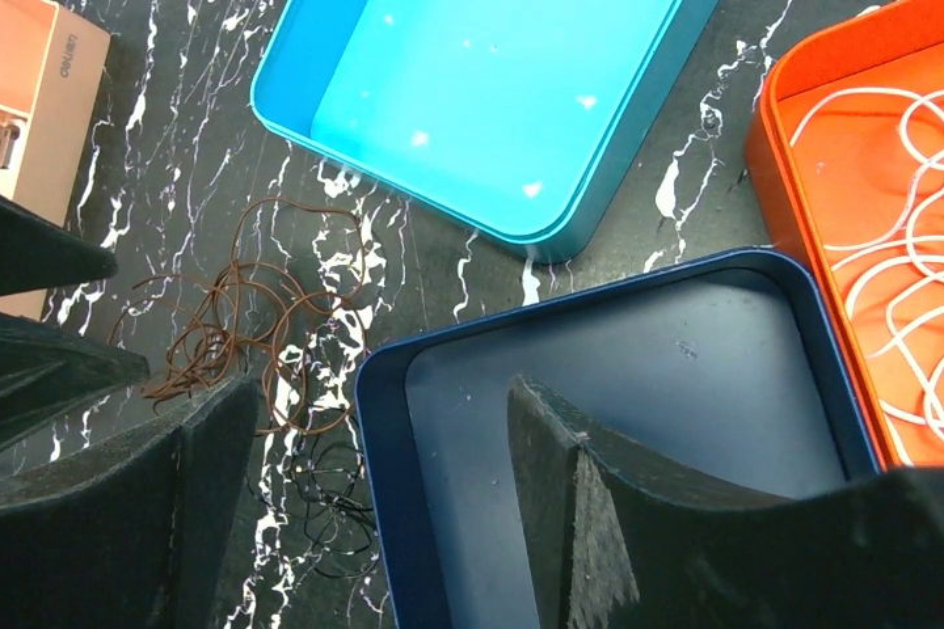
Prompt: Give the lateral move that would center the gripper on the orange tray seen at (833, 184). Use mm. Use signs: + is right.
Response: +186

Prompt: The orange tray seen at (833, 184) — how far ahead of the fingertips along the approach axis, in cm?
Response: 10.8

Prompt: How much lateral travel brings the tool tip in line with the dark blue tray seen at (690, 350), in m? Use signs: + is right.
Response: +0.135

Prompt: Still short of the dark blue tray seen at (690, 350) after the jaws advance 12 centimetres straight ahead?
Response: no

